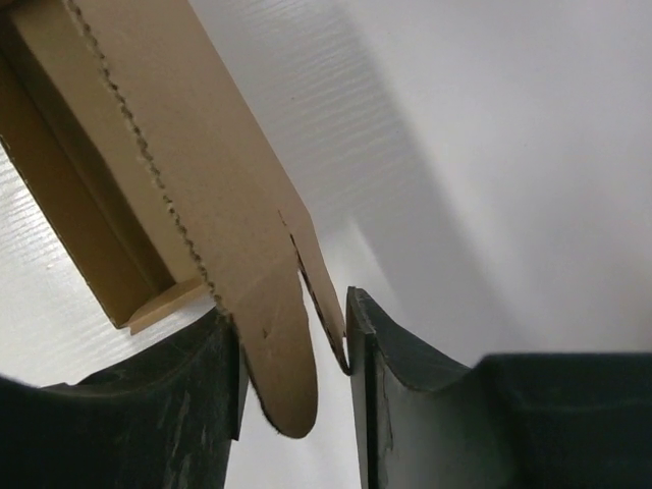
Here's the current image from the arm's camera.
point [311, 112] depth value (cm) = 24.1
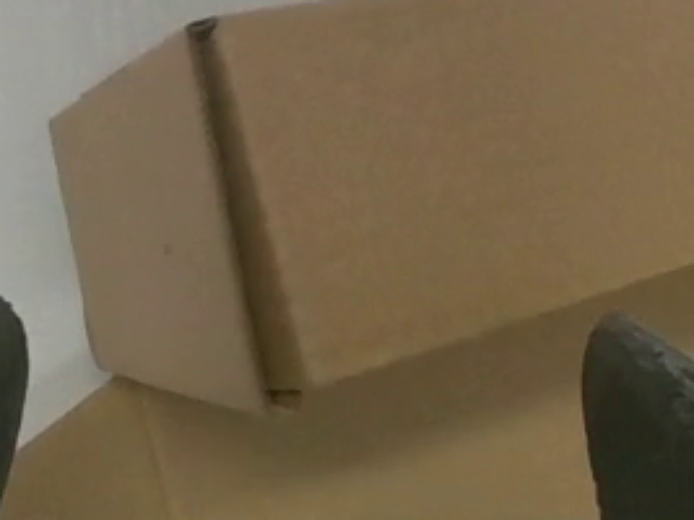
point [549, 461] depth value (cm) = 28.1
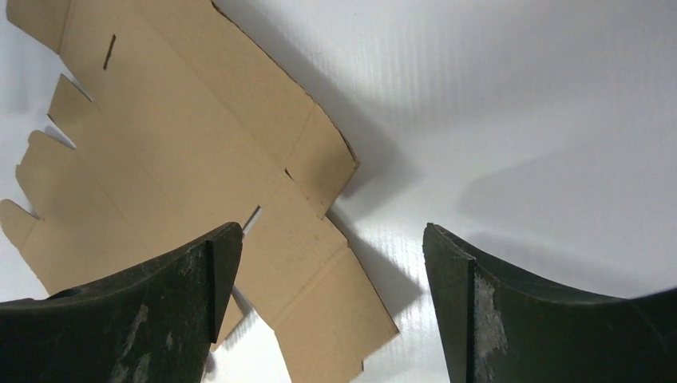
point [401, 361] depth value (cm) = 18.4
